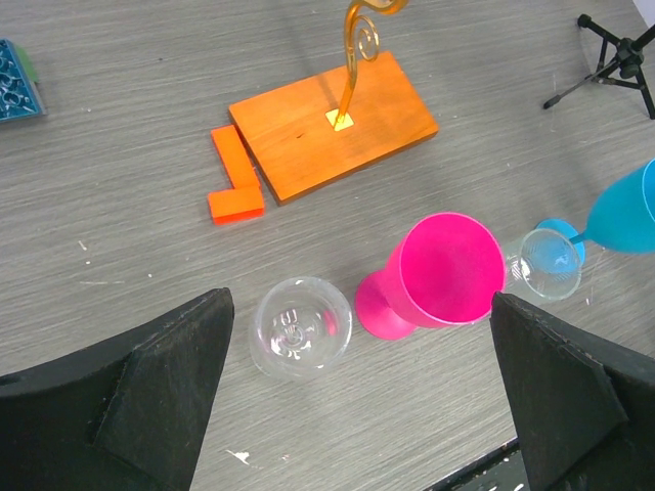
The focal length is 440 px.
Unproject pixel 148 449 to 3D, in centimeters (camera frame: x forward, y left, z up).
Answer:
(9.7, 3.8, -4.3)

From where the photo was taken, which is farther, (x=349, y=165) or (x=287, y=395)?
(x=349, y=165)

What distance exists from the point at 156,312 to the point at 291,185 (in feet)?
0.587

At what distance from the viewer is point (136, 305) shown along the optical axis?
1.404 feet

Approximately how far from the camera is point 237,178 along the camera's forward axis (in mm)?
466

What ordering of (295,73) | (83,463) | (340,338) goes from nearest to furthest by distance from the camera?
1. (83,463)
2. (340,338)
3. (295,73)

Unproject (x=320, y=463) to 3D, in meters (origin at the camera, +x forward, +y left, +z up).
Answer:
(0.413, 0.005, -0.204)

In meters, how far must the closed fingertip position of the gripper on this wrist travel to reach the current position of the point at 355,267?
0.324

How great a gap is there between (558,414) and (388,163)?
1.454 ft

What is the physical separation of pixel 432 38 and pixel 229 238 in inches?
15.01

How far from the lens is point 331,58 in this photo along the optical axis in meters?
0.544

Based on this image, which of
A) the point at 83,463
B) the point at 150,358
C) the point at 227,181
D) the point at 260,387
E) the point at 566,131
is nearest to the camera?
the point at 83,463

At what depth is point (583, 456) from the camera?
8.2 centimetres

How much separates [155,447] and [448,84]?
0.564m

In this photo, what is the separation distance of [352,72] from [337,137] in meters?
0.081

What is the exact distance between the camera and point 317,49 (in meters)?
0.544

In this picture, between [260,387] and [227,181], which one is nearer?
[260,387]

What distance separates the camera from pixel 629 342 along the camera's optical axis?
0.502 metres

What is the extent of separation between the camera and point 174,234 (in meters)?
0.452

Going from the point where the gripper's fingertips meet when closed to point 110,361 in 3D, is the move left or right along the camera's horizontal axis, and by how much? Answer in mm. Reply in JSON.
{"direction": "left", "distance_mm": 52}

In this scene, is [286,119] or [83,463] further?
[286,119]

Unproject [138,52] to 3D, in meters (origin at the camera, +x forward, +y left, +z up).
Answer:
(0.502, 0.205, 0.211)

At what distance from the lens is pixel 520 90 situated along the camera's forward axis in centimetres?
58.2

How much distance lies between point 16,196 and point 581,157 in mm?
652

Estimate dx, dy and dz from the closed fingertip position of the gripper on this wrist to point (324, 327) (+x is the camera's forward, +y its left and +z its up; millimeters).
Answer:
(131, 12, -33)

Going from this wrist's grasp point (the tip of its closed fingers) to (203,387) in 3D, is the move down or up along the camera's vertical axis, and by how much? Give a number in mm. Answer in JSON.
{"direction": "down", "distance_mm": 21}

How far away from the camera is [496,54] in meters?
0.593
